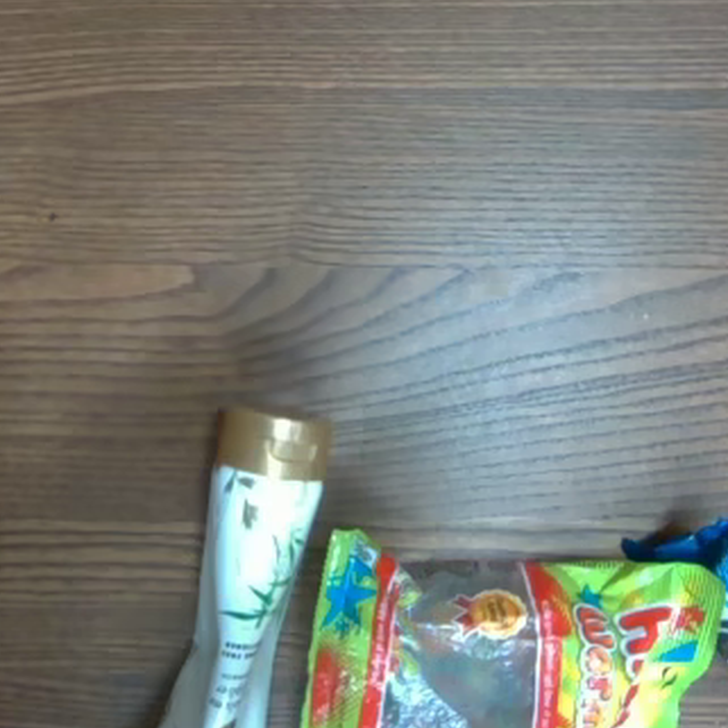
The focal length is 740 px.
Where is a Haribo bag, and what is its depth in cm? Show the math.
Pixel: (502, 658)
Endpoints: (313, 642), (692, 680)
Size in the image = sqrt((692 - 313)**2 + (680 - 642)**2) = 381 px
True size ~ 16.4 cm
Distance = focal length * true size / size in the image = 740 * 16.4 / 381 = 31.9 cm
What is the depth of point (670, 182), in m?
0.36
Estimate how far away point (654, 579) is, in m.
0.31
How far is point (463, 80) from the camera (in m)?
0.36
